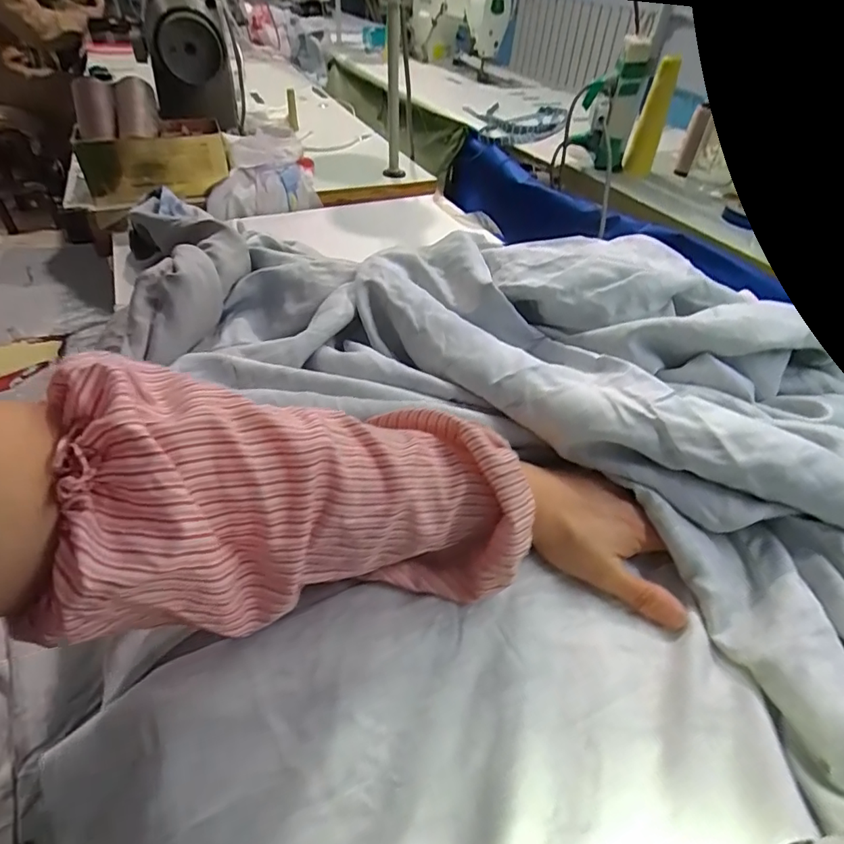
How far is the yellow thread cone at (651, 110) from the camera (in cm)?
85.0
